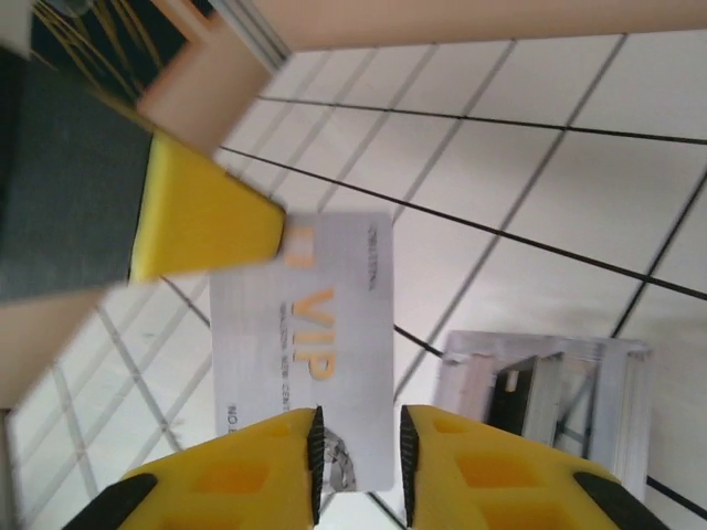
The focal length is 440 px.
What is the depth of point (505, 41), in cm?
42.1
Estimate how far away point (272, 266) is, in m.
0.127
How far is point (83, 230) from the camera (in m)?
0.099
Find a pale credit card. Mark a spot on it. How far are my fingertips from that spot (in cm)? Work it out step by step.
Where the fingertips would meet: pixel (362, 430), depth: about 9.3 cm
Pale credit card: pixel (303, 319), depth: about 12.8 cm
Ahead = object depth - fingertip depth = 12.8 - 9.3 = 3.5 cm
Right of the fingertips: about -1.7 cm
Down from the fingertips: about -2.0 cm
Total distance = sqrt(ahead^2 + right^2 + down^2) = sqrt(3.5^2 + (-1.7)^2 + (-2.0)^2) = 4.4 cm
